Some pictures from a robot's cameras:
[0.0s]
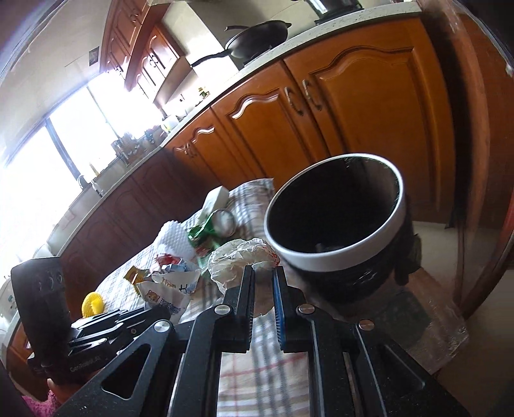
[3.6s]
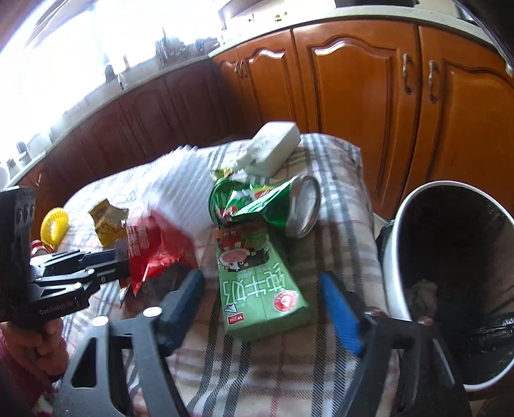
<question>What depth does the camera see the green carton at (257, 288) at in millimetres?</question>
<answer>Around 112 mm.</answer>
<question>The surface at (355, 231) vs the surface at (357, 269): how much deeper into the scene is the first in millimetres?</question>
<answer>About 22 mm further away.</answer>
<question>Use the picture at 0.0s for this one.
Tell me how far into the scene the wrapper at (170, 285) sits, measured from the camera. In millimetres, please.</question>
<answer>The wrapper at (170, 285) sits about 163 mm away.</answer>
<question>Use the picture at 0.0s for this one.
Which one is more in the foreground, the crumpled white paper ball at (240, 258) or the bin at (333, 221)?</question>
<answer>It's the crumpled white paper ball.</answer>
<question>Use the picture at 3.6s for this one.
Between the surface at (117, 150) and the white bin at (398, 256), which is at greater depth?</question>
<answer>The farther one is the surface at (117, 150).</answer>
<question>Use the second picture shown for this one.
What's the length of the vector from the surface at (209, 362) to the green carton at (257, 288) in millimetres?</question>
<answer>approx 69 mm</answer>
